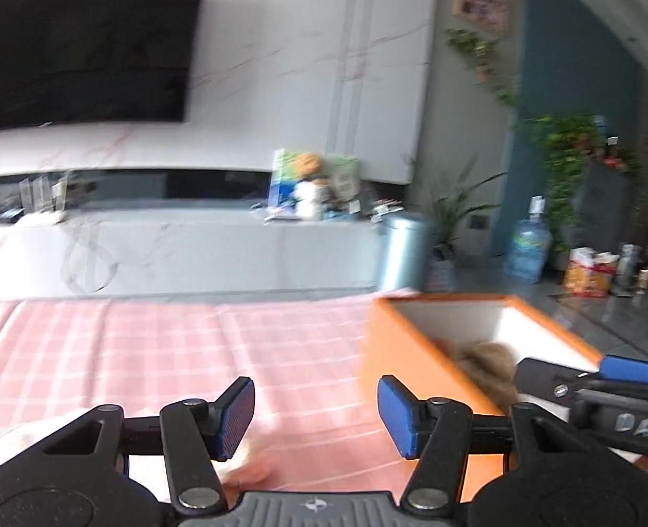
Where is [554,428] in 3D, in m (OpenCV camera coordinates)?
(0.054, 0.037, 0.074)

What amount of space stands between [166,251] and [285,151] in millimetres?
673

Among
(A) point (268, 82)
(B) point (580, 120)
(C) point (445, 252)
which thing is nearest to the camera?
(A) point (268, 82)

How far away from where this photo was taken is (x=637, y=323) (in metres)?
1.89

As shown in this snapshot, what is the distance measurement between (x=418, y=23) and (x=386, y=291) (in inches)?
53.02

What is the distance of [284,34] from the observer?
146.6 centimetres

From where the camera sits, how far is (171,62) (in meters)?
1.26

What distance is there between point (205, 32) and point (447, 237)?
1486 mm

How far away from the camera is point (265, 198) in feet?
5.65

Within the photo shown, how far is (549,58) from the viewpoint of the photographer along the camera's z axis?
2.00m

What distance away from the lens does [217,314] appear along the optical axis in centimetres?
53.4

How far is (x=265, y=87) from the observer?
1527 millimetres

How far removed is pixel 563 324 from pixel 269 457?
1.90 metres

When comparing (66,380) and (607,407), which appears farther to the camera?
(66,380)

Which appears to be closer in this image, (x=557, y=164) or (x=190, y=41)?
(x=190, y=41)

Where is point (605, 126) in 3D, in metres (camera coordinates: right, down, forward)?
(2.305, -1.167, 2.436)

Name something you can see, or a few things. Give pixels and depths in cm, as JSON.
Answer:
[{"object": "pink checked cloth", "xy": [105, 356], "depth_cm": 39.8}]

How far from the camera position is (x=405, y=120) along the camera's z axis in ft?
5.97
